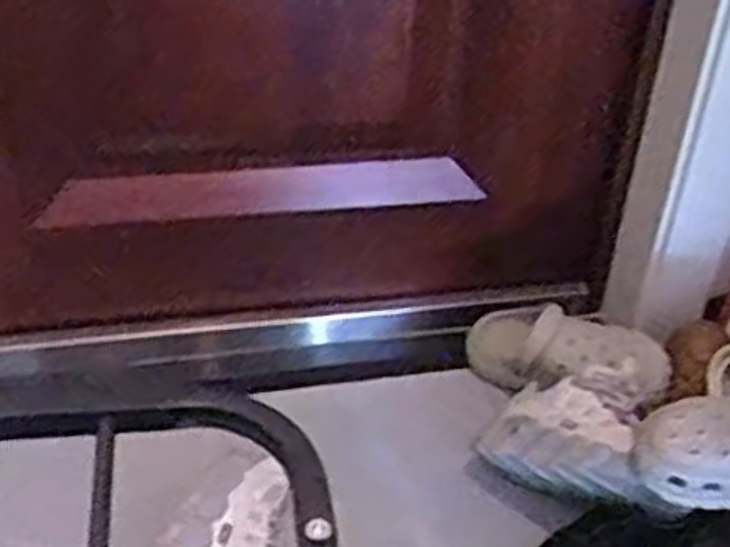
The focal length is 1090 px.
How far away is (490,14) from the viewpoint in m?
1.216

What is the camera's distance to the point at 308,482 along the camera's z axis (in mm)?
446

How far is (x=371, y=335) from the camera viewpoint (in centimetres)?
138.0

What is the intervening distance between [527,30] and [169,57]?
1.295 feet

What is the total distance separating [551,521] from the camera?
1.160 meters

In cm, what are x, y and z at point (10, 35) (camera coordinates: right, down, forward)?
(-35.0, -23.5, 112.3)

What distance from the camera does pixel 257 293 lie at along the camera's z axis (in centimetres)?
136.9

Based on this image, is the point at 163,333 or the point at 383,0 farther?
the point at 163,333

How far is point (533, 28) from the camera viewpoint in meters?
1.233

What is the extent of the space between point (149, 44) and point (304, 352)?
0.419 metres

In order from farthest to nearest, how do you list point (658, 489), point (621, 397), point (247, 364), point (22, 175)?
point (247, 364) → point (22, 175) → point (621, 397) → point (658, 489)

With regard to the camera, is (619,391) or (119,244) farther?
(119,244)

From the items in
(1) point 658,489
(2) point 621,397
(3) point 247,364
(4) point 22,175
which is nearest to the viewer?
(1) point 658,489

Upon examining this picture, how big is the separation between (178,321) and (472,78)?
0.459 meters

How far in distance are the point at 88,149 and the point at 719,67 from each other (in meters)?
0.682

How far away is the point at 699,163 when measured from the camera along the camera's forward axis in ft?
4.341

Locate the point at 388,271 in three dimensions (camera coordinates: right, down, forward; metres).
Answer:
(0.030, -0.003, 1.394)

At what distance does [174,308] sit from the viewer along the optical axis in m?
1.352

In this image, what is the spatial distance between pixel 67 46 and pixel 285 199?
0.295m

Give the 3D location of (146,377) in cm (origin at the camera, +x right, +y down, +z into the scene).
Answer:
(-26.3, 12.6, 133.3)

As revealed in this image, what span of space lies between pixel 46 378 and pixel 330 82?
485mm

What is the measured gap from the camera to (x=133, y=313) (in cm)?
132.9

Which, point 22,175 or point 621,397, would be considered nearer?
point 621,397
